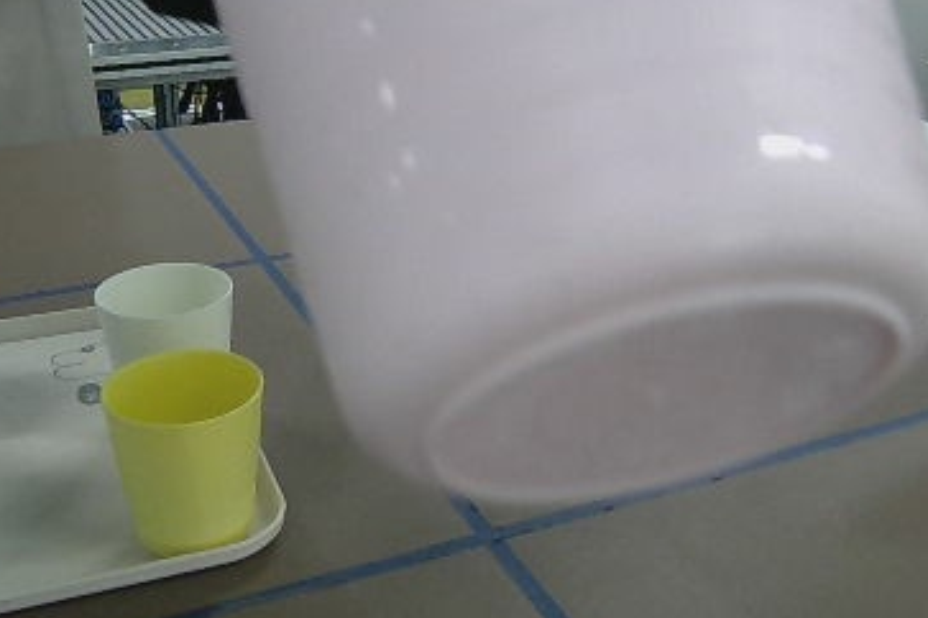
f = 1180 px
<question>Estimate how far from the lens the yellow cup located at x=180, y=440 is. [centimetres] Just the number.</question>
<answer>53.6</answer>
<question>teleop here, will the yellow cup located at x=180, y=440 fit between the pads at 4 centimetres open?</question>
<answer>No</answer>
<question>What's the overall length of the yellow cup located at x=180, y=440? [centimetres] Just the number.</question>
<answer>9.7</answer>
